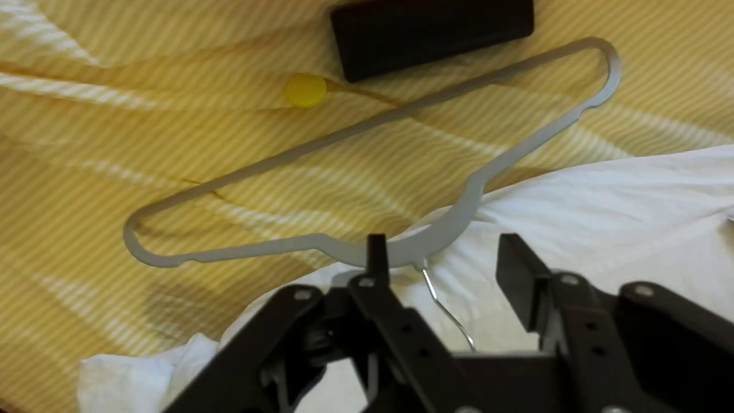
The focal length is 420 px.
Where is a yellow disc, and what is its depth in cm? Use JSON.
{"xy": [307, 85], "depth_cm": 33.4}
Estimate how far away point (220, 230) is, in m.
0.365
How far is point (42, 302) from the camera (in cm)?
36.5
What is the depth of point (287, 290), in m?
0.118
